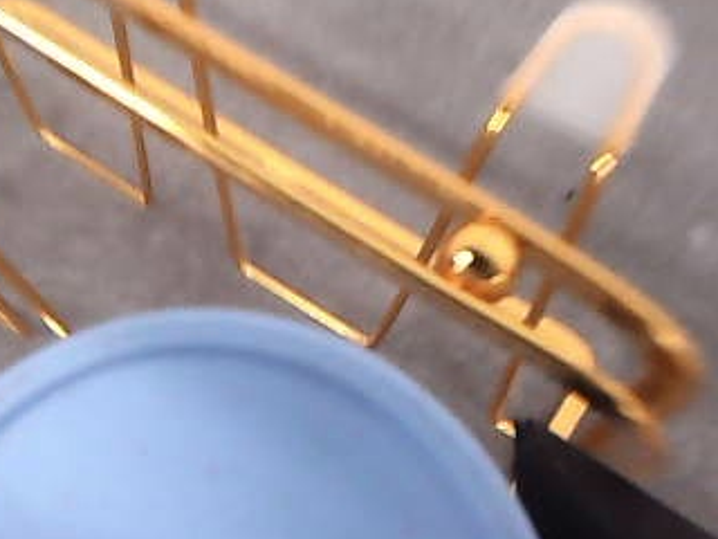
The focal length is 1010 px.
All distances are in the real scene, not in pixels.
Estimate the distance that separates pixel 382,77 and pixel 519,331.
Around 19.1 centimetres
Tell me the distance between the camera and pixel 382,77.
Around 32.6 centimetres
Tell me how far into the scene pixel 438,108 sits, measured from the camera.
Around 32.2 centimetres
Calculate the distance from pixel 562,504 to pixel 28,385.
Around 5.6 centimetres
